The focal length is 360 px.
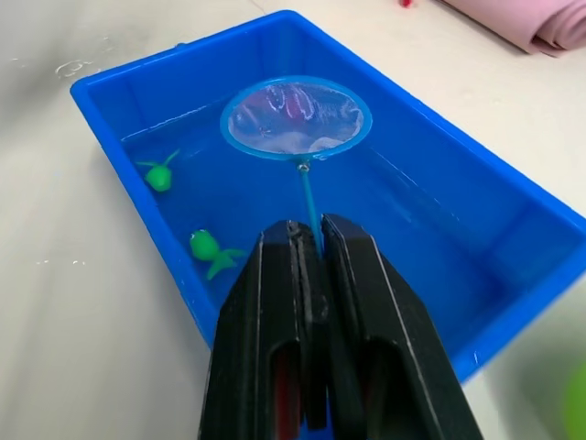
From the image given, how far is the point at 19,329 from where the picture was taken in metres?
0.248

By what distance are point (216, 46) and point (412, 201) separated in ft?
0.644

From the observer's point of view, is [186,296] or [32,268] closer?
[186,296]

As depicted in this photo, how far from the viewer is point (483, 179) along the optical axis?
0.222 m

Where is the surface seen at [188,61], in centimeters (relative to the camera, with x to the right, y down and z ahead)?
(-8.2, -12.0, 27.8)

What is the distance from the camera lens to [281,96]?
0.198 metres

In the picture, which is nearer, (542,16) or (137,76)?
(137,76)

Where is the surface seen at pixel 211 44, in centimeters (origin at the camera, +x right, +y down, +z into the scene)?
(-6.5, -13.5, 28.0)

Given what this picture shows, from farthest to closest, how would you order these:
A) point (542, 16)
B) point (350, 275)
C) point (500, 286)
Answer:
point (542, 16) > point (500, 286) > point (350, 275)

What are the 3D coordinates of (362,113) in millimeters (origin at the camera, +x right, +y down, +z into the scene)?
(36, -53, 185)

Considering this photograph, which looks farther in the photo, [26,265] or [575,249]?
[26,265]

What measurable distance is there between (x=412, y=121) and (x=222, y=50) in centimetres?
16.0

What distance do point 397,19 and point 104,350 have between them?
1.723 feet

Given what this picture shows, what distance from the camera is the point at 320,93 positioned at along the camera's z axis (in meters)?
0.197

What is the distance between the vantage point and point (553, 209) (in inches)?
7.71

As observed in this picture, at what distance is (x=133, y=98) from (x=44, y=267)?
14.8cm

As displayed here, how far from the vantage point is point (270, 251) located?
7.0cm

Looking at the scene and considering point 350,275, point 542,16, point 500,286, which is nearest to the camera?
point 350,275

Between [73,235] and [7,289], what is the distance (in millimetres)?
58

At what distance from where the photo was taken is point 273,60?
312 mm

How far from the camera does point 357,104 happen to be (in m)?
0.189

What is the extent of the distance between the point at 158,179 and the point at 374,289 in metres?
0.243

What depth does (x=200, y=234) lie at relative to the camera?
242 millimetres
